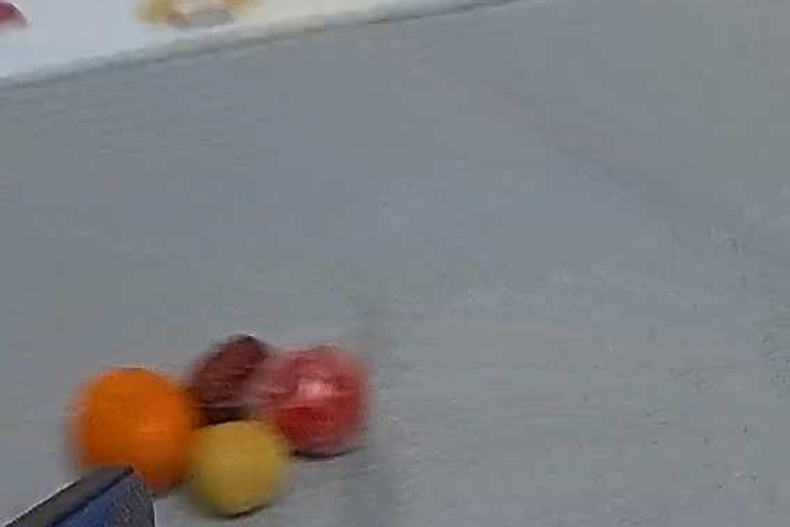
Do you know how wide the plastic-wrapped red fruit at (311, 392) is? I need it in millimeters. Just the number.
=> 31
What's the distance from my viewpoint to the plastic-wrapped red fruit at (311, 392)? I need it in millimeters. Just the number.
=> 289
